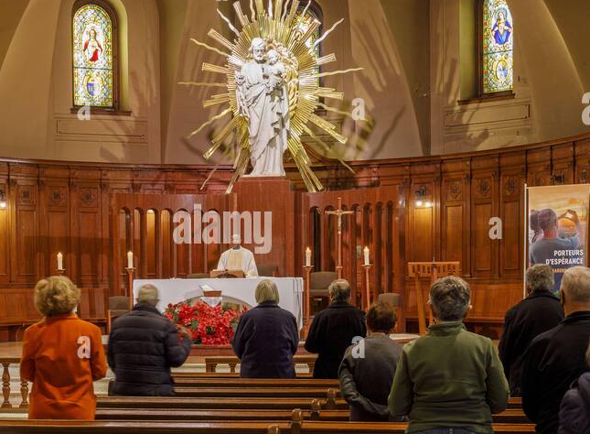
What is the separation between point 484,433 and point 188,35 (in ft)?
51.6

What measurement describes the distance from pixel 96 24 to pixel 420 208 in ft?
24.3

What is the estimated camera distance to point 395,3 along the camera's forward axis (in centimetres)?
1874

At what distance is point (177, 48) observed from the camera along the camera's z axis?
1946 cm

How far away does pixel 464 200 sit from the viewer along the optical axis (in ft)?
57.1

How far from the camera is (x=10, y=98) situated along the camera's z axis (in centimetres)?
1787

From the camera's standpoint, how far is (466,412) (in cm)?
417

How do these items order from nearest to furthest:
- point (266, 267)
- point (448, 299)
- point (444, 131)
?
point (448, 299) < point (266, 267) < point (444, 131)

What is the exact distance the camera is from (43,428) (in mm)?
4862

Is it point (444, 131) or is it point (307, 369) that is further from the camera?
point (444, 131)

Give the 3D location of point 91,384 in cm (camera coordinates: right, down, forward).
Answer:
(-110, 90, 521)

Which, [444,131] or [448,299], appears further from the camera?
[444,131]

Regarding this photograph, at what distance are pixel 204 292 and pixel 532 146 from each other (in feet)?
22.3

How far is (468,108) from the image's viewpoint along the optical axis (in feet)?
60.0

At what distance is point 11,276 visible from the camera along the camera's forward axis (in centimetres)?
1728

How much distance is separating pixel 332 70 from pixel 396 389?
15826 millimetres

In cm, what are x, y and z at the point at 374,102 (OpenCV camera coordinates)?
(151, -218, 1908)

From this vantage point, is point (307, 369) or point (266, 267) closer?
point (307, 369)

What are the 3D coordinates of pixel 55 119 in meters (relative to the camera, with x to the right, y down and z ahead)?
(-4.64, -1.89, 18.83)

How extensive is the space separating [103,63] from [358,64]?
200 inches

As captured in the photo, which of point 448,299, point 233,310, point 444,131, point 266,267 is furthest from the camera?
point 444,131

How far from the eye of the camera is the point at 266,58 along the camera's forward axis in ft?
55.2

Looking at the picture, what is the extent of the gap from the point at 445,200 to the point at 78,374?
1328 centimetres
